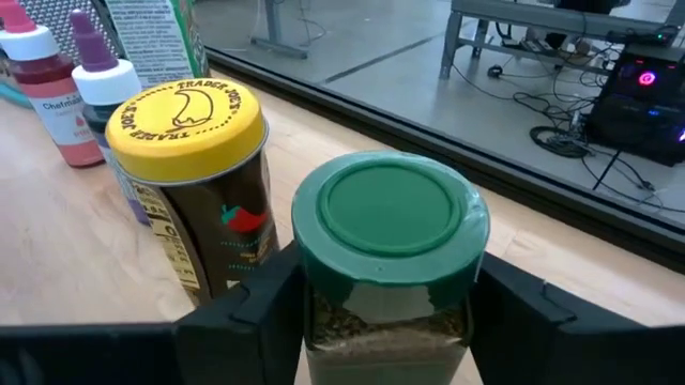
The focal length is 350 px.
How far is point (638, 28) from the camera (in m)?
1.73
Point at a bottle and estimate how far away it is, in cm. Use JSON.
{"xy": [41, 67], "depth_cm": 21.7}
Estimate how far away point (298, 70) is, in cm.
255.2
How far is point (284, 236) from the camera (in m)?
0.21
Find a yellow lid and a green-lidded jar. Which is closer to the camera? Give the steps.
Yellow lid: at (186, 129), depth ≈ 10.2 cm
Green-lidded jar: at (391, 217), depth ≈ 7.3 cm
Depths: 7.3 < 10.2
Answer: green-lidded jar
